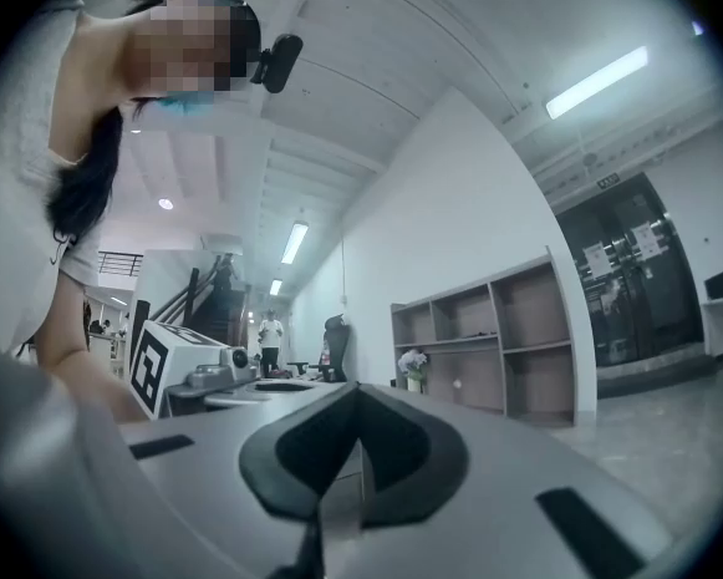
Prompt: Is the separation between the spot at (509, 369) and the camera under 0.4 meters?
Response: No

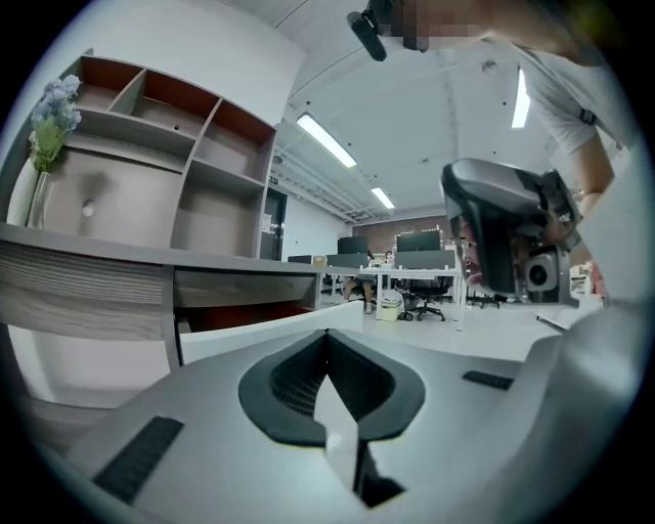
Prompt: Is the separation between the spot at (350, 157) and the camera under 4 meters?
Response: Yes

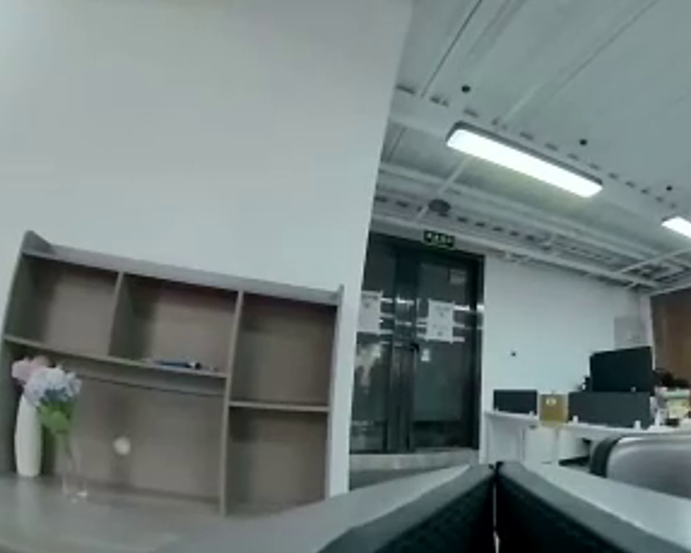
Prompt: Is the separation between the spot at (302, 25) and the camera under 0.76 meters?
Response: No

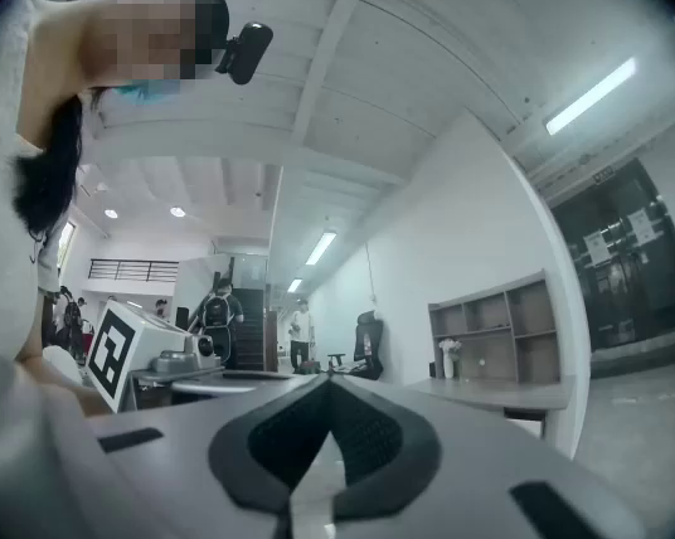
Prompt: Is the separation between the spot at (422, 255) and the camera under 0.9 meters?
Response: No

